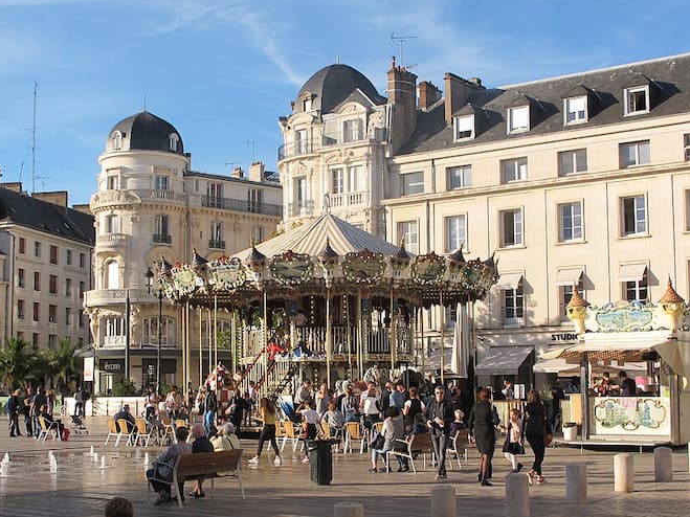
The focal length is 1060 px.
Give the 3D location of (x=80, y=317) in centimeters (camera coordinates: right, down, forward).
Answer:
(-1799, 402, 7192)

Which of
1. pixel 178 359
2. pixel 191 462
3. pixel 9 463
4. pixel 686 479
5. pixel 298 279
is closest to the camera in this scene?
pixel 191 462

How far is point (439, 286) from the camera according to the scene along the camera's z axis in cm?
2788

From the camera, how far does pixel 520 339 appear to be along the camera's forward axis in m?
45.1

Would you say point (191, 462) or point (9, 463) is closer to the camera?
point (191, 462)

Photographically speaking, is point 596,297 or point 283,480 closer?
point 283,480

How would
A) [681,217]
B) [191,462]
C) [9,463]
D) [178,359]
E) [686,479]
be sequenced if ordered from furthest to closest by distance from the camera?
[178,359], [681,217], [9,463], [686,479], [191,462]

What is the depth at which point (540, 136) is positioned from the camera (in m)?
45.4

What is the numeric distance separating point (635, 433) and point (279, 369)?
30.6 feet

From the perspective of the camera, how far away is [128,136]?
62.3 metres

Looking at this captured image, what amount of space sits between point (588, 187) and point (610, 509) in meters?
31.9

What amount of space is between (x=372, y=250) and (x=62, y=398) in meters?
26.5

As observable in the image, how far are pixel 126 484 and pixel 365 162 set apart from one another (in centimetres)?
3324

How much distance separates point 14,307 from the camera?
213 feet

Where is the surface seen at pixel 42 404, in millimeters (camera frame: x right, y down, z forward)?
(-8926, 4308, 31207)

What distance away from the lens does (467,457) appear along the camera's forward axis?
2220 centimetres

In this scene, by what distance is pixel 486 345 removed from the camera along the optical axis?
45.9 metres

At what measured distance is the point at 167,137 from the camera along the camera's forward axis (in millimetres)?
63291

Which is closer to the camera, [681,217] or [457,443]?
[457,443]

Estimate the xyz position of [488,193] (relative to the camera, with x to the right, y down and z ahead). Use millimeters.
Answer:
(6259, -2855, 46293)

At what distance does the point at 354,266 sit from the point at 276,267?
75.6 inches

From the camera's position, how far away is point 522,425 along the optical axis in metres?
19.0

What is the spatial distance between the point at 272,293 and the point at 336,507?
1795 cm
